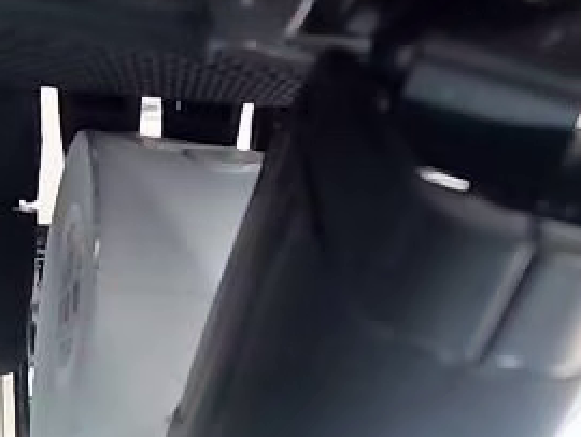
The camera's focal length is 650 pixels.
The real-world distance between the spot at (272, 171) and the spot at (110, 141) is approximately fifty-three millimetres.
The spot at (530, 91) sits fifty-five millimetres from the camera.
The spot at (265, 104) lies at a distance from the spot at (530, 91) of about forty-eight millimetres.
